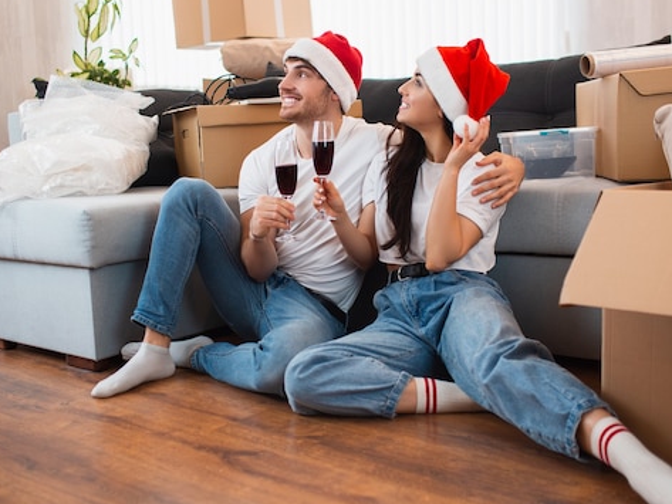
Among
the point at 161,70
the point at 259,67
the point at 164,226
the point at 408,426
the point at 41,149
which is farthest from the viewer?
the point at 161,70

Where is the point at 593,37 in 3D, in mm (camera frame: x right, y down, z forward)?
(931, -776, 3043)

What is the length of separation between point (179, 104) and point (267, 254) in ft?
3.93

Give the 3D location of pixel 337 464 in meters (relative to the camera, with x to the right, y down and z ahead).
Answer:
(0.00, 0.39, 1.54)

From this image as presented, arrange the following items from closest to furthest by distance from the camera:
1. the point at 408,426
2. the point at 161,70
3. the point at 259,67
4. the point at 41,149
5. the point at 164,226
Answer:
the point at 408,426 → the point at 164,226 → the point at 41,149 → the point at 259,67 → the point at 161,70

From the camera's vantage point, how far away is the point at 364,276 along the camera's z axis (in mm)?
2169

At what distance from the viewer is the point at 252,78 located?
10.1 feet

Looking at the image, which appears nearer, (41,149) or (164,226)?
(164,226)

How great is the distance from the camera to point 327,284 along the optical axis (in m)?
2.07

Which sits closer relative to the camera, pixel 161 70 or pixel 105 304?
pixel 105 304

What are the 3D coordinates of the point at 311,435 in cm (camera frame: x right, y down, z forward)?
(-5, 37, 170)

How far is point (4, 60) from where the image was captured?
13.3ft

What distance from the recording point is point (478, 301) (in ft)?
5.70

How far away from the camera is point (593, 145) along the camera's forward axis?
2311 millimetres

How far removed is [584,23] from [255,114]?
51.8 inches

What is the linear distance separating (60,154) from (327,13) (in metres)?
1.65

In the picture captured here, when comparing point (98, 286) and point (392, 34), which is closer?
point (98, 286)

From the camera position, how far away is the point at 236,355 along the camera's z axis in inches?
79.6

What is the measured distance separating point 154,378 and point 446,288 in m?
0.78

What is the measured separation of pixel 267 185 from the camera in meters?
2.09

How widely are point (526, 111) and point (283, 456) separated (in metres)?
1.62

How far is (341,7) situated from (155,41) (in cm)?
117

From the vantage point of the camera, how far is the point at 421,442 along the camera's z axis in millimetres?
1632
